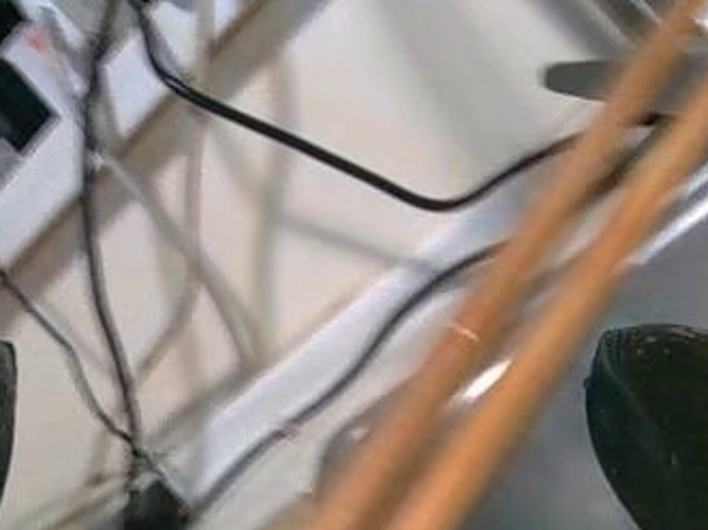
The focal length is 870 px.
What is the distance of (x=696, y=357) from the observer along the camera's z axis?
3.48 inches

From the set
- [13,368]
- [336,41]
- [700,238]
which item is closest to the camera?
[13,368]

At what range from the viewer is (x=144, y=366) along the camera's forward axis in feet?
1.806

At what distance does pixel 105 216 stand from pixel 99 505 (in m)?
0.213

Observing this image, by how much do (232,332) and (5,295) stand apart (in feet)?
0.503

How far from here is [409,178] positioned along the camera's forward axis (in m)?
0.509

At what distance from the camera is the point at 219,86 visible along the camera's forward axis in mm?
495

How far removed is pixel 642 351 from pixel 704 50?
1.086 feet

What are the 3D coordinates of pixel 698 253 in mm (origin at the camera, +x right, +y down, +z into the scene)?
(151, -5, 401)

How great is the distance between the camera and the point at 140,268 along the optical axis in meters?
0.534

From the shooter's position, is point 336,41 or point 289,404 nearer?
point 336,41

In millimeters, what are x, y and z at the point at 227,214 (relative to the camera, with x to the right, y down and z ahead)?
(-79, -32, 522)

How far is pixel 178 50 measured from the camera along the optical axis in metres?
0.454

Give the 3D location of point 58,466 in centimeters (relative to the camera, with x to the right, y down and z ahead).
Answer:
(-21.4, 14.6, 59.1)

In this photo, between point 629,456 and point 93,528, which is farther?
point 93,528

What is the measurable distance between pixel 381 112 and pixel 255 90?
7.4 centimetres

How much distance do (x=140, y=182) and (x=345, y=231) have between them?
0.130 metres

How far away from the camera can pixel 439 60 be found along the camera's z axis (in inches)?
19.03

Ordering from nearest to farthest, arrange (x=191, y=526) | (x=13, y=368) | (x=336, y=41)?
(x=13, y=368), (x=336, y=41), (x=191, y=526)

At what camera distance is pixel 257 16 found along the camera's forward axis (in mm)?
477

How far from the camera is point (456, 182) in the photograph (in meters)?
0.509

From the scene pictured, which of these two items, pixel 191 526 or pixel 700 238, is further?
pixel 191 526

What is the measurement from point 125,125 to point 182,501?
0.257 metres
